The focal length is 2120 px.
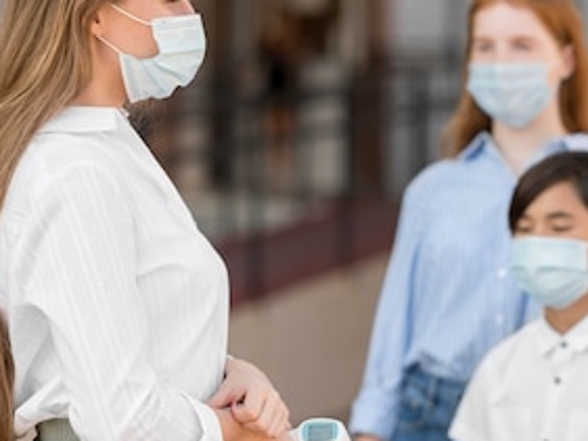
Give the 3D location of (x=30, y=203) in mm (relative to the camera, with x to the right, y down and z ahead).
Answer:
(-382, -24, 3115)

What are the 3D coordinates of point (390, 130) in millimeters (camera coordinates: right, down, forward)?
(879, -823, 19391)

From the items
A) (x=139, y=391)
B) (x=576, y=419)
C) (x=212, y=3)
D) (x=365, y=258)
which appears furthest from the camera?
(x=212, y=3)

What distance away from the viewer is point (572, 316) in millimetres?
4294

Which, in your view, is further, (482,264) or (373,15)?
(373,15)

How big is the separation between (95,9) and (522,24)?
5.29 feet

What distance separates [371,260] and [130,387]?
33.9ft

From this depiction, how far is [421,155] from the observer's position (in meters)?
17.6

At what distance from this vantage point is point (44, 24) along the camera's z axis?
10.5ft

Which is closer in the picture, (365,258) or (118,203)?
(118,203)

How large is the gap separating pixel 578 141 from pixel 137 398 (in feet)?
6.10

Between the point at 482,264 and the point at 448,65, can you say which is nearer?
the point at 482,264

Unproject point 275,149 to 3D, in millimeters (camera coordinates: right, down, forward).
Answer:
(-161, -614, 18359)

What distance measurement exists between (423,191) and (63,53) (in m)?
1.52

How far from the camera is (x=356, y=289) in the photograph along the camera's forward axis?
42.6ft

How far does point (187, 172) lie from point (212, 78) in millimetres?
874

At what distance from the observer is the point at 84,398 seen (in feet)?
9.97

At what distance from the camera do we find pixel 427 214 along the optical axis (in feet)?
15.0

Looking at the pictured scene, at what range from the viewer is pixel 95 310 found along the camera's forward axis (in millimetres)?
3039

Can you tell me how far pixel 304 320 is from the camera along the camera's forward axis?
1218 centimetres

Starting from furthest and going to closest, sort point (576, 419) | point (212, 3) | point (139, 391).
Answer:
point (212, 3), point (576, 419), point (139, 391)

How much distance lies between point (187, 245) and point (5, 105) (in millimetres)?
341

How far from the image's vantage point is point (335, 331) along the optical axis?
1263 centimetres
